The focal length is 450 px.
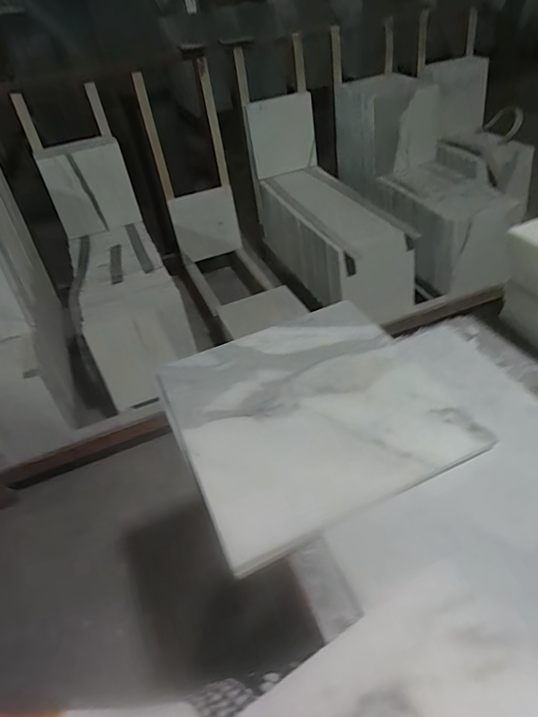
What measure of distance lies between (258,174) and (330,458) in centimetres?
164.1

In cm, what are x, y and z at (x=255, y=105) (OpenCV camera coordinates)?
(-5.4, -98.8, 175.9)

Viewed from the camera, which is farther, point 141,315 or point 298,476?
point 141,315

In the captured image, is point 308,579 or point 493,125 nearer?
point 308,579

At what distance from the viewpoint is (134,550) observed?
1.285 metres

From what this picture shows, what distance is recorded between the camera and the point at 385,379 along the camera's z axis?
54.7 cm

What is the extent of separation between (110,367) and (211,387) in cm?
99.6

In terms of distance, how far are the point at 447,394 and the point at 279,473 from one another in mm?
219

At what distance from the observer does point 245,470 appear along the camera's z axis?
0.484 metres

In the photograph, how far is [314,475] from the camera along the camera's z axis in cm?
47.3

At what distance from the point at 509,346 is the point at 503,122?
181.7 centimetres

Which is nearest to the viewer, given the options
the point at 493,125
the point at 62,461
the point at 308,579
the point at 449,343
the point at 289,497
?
the point at 308,579

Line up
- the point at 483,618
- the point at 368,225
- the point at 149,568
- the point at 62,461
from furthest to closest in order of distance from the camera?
the point at 368,225
the point at 62,461
the point at 149,568
the point at 483,618

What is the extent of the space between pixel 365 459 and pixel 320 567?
0.383 feet

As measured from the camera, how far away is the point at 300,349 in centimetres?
61.0

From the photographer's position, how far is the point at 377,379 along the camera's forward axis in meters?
0.548

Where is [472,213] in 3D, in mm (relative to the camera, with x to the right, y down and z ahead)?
(716, -511, 1583)

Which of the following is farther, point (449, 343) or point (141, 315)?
point (141, 315)

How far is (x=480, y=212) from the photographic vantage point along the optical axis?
1.560 m

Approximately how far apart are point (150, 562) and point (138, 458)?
0.334 m

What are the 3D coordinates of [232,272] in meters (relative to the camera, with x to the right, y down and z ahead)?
(-0.180, -0.417, 2.194)

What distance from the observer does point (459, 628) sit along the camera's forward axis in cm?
35.5

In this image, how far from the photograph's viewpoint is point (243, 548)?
42.8 cm
